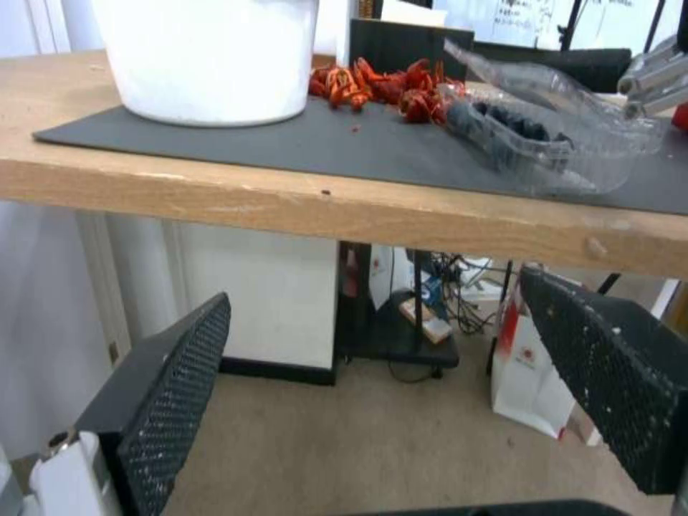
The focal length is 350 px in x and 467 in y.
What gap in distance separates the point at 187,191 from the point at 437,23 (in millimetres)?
611

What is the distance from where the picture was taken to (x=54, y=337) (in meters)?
0.88

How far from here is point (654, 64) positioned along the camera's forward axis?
204 millimetres

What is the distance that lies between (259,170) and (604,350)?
212 mm

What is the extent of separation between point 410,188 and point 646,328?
0.551ft

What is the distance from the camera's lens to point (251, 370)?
1.18 meters

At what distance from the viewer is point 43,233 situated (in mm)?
787

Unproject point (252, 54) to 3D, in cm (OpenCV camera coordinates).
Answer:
(-7.5, -13.0, 29.4)

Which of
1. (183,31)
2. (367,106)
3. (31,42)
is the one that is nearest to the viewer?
(183,31)

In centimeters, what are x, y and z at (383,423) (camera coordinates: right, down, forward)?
(13.3, 38.5, 108.8)

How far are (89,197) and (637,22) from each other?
9.894 feet

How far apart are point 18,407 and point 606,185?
127.1 cm

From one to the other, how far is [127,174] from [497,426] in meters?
1.18

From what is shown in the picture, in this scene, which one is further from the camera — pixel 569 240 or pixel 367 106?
pixel 367 106

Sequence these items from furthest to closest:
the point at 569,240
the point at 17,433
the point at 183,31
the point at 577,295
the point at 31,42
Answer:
the point at 17,433, the point at 31,42, the point at 183,31, the point at 569,240, the point at 577,295

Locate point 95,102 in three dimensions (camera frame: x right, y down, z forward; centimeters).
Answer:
(-25.7, -12.3, 36.2)

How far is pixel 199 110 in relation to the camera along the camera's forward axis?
0.989 feet

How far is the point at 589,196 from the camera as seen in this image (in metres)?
0.25

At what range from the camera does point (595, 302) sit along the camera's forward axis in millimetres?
90

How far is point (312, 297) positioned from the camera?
1.07m

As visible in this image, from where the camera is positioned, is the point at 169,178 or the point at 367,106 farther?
the point at 367,106

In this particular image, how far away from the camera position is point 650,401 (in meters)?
0.07

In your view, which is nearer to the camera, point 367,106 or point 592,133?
point 592,133
